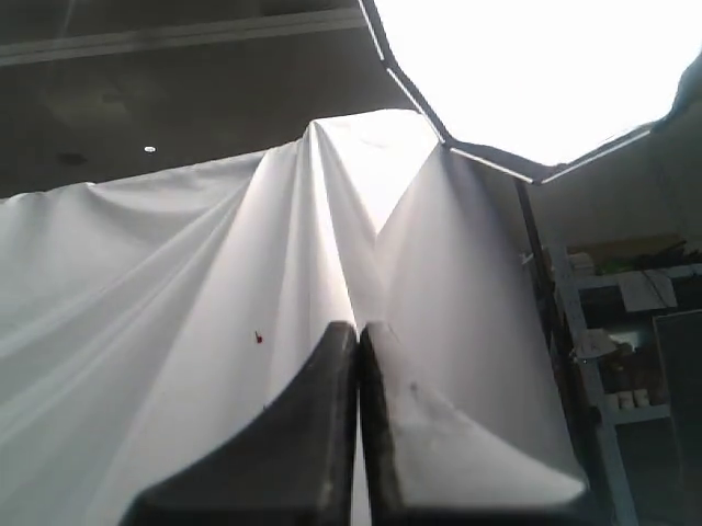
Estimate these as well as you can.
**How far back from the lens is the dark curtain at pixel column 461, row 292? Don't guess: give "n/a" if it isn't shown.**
n/a

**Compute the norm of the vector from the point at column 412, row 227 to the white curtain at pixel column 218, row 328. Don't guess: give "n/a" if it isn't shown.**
0.31 metres

